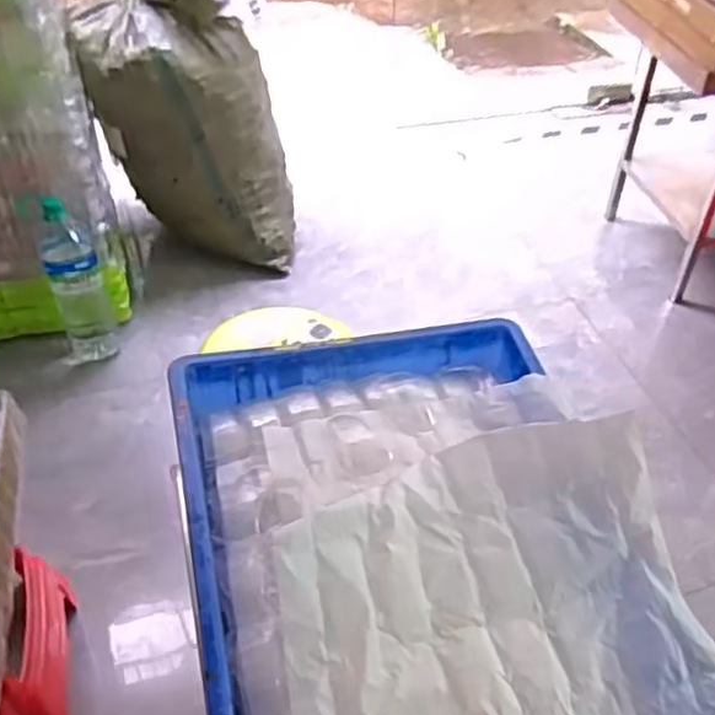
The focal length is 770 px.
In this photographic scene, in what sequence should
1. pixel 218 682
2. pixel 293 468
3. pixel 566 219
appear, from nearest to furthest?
pixel 218 682
pixel 293 468
pixel 566 219

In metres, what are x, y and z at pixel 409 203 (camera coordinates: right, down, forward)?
(0.149, -0.410, 2.151)

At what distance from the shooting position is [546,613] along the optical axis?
1.874 feet

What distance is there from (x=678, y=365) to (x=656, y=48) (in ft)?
2.184

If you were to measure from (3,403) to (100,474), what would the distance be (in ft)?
1.912

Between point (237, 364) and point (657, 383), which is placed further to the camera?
point (657, 383)

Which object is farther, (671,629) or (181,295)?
(181,295)

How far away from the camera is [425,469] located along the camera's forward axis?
636 mm

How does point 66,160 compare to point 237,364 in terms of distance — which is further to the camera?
point 66,160

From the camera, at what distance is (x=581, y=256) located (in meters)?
1.987

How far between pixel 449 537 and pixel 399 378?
254mm

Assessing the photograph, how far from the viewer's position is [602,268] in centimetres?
194.9

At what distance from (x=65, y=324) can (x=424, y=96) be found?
4.997ft

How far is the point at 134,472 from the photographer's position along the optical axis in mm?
1362

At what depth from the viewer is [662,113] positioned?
101.28 inches

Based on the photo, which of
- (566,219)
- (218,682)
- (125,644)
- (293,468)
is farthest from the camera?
(566,219)

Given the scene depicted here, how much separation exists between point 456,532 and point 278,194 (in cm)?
138.3

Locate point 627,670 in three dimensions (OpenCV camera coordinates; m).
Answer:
(0.202, 0.234, 0.535)

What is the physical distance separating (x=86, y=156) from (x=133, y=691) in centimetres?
97.3

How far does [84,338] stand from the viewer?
1652mm

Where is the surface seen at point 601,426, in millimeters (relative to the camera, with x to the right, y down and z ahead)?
(197, 56, 600)

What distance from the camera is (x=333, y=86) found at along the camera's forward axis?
104.46 inches

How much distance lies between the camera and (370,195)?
215.7 centimetres
